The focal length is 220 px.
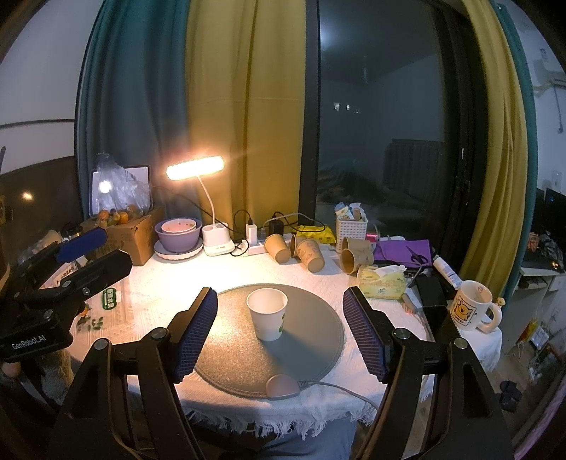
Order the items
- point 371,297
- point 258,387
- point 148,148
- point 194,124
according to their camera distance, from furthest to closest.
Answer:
point 148,148 → point 194,124 → point 371,297 → point 258,387

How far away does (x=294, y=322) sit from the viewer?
0.416m

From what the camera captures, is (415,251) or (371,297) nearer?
(371,297)

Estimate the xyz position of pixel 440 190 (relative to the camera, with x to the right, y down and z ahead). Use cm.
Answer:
(89.8, -23.0, 96.4)

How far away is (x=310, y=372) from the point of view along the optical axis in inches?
11.78

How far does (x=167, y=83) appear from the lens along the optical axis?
51.7 centimetres

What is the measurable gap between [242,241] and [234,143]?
332 mm

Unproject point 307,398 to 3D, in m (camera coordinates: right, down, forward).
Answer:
(0.042, 0.251, 0.255)

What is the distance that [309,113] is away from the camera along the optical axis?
676mm

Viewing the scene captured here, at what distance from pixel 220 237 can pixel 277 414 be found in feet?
1.904

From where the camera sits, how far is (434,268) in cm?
51.3

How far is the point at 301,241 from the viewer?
65.1cm

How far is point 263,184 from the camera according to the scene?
702 millimetres

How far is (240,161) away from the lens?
680 mm

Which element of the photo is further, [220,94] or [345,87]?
[345,87]

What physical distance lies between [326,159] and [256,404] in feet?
2.549

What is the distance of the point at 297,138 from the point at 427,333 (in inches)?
25.03
